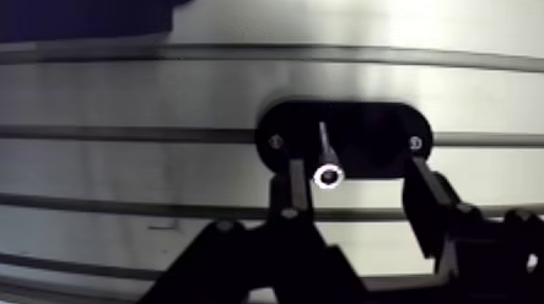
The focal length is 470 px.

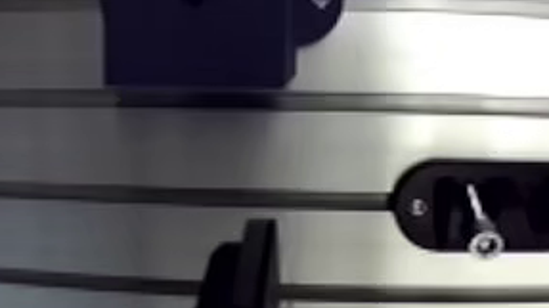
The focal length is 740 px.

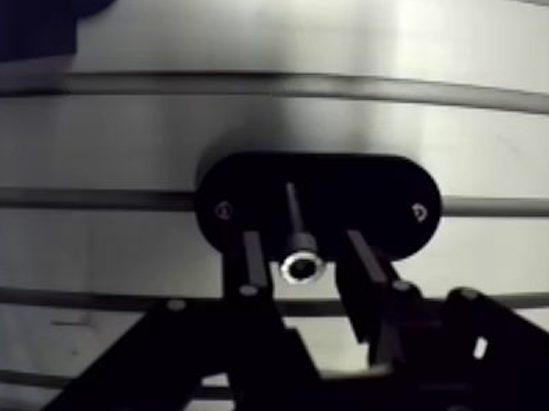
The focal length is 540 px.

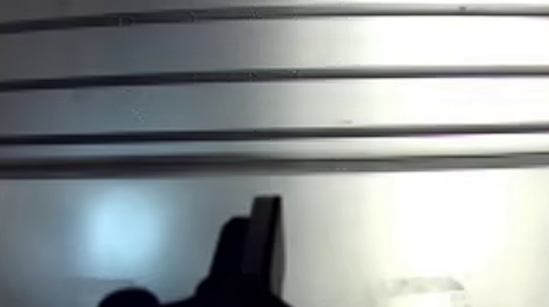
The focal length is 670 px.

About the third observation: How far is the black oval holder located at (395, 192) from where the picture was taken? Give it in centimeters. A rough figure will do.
22 cm
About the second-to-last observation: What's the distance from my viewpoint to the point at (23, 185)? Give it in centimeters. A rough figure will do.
21 cm
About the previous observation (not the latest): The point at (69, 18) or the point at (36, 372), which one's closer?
The point at (69, 18)
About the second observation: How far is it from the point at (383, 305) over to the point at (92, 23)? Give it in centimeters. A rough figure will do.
21 cm
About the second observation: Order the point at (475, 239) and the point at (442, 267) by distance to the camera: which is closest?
The point at (475, 239)
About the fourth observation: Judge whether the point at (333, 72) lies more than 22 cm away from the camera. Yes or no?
Yes
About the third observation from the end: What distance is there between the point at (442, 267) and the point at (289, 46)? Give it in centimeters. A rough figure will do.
15 cm
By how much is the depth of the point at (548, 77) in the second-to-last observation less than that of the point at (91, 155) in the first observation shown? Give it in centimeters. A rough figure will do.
7 cm
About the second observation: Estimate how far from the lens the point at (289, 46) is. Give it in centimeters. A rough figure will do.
29 cm
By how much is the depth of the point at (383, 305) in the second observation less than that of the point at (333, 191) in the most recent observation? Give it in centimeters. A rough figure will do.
17 cm
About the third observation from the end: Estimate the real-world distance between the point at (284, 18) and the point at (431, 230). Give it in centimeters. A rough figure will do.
14 cm
